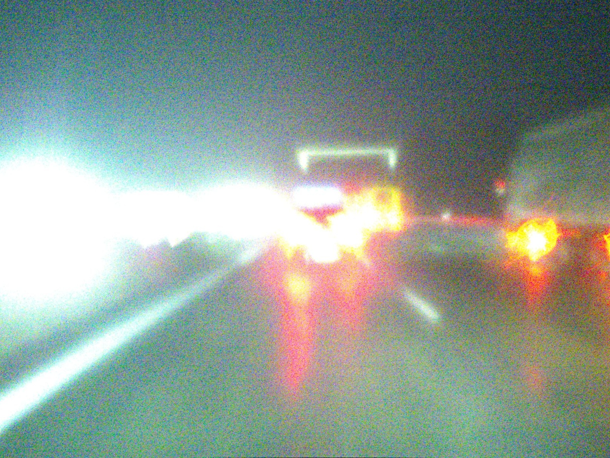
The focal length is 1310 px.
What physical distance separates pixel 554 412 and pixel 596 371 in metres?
2.50

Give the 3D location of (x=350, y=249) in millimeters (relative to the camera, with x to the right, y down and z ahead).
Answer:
(1068, 485, 30690)

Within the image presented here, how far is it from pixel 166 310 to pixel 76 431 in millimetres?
9967

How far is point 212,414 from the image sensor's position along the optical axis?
9.85 meters

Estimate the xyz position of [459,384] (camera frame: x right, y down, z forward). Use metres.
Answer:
(1.34, 1.34, 11.33)

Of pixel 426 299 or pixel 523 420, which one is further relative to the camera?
pixel 426 299

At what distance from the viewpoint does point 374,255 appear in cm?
3090

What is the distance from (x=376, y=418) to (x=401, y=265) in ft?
70.2

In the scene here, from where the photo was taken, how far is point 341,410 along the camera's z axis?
1000 cm

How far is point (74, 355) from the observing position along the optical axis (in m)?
13.4

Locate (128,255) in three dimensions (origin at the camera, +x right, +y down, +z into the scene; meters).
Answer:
(-3.06, 0.46, 22.63)

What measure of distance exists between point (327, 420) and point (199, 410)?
1.03 m

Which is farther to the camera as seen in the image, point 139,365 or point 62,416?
point 139,365

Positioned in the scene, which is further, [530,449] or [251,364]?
[251,364]

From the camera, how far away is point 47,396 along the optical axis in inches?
418

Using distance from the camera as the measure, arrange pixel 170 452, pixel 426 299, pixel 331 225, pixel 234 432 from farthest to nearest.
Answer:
1. pixel 331 225
2. pixel 426 299
3. pixel 234 432
4. pixel 170 452

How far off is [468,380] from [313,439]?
9.74 ft

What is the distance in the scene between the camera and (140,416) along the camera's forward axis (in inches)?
372

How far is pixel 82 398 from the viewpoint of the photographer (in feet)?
34.9

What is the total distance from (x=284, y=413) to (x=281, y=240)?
21.2 m

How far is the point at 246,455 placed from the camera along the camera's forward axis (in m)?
8.36

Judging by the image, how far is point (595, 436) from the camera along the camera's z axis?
8996mm

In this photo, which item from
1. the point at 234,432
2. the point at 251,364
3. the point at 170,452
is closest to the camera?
the point at 170,452
